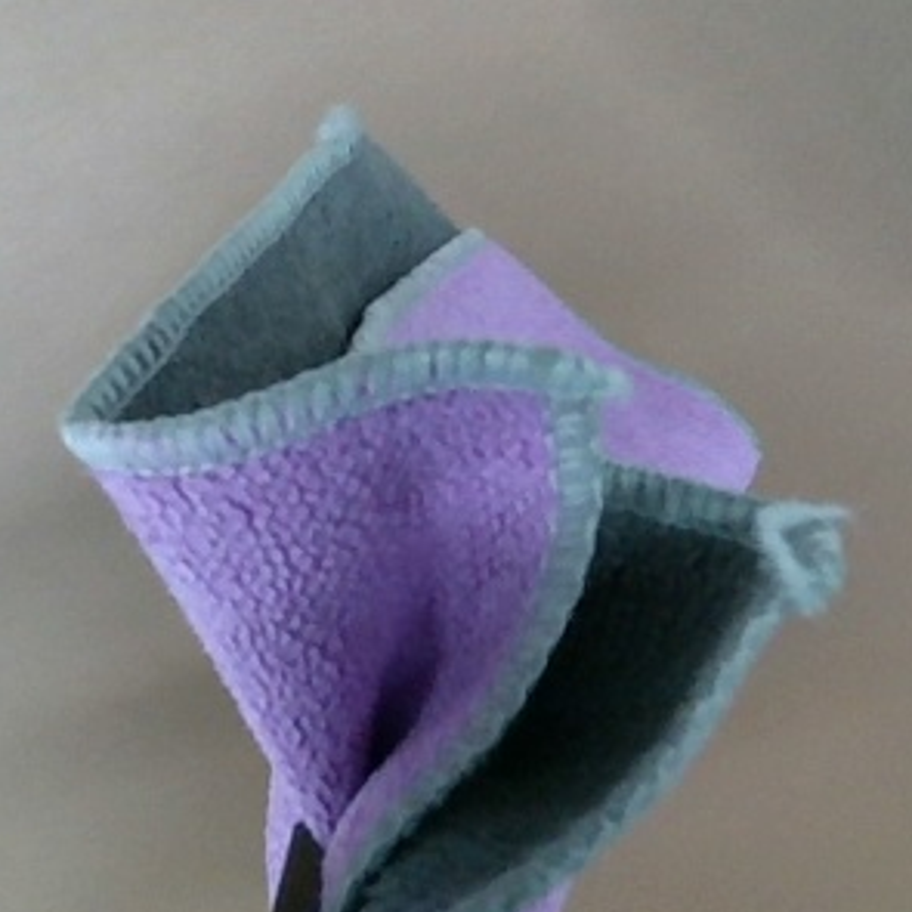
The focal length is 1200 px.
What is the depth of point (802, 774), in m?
0.49
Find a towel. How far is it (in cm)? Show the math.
Pixel: (468, 554)
Edge pixels: (75, 403), (594, 851)
Size in pixels = √((594 - 75)² + (851 - 403)²) = 686 px
Physical size ≈ 7.3 cm
Distance = focal length · physical size / size in pixels = 1200 · 7.3 / 686 = 12.8 cm
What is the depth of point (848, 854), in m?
0.50
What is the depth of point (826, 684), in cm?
46.6
